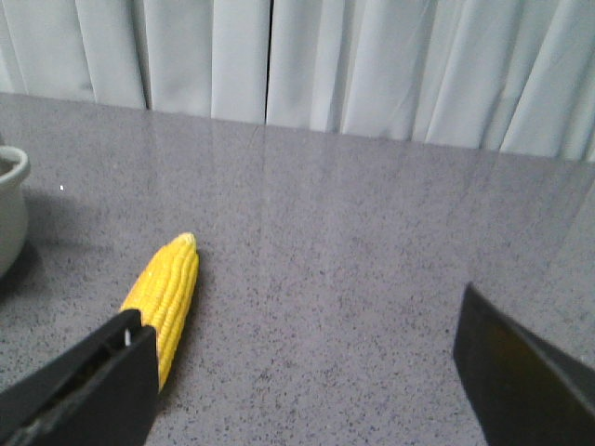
To bring the tool in line with the yellow corn, nudge it left.
In the gripper's forward direction, the gap from the tips to the yellow corn measures 8 inches.
